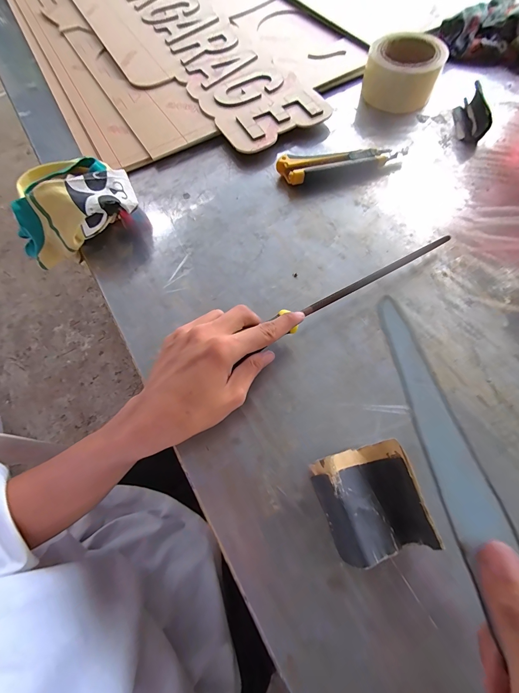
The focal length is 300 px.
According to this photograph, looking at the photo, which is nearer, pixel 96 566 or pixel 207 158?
pixel 96 566

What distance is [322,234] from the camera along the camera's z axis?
1.156 feet

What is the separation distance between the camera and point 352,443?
0.260m

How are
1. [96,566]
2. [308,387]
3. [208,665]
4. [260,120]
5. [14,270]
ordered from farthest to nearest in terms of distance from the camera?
[14,270]
[260,120]
[208,665]
[96,566]
[308,387]

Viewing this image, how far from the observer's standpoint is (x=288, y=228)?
14.12 inches

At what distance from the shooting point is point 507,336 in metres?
0.292

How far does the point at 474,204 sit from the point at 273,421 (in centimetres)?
35.4

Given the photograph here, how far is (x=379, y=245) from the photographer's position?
1.122ft

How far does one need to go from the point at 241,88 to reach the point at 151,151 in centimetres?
17.1

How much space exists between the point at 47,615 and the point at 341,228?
460 millimetres

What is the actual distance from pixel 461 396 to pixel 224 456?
0.219 metres

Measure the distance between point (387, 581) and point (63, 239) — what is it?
17.45 inches

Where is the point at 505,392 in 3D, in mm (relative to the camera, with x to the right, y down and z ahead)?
(222, 41, 270)

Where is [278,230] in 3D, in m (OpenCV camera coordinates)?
(0.023, -0.139, 0.357)

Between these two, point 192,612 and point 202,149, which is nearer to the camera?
point 192,612

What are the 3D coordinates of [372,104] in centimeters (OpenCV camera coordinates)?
(16.9, -36.1, 44.7)

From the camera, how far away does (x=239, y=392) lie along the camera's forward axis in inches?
9.52

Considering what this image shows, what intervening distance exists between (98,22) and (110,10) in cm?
4.6

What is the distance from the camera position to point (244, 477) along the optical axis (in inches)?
10.03

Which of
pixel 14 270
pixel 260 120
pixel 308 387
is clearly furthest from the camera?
pixel 14 270

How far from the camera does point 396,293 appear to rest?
31.8 cm

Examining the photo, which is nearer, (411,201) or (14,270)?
(411,201)

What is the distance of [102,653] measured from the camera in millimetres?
252
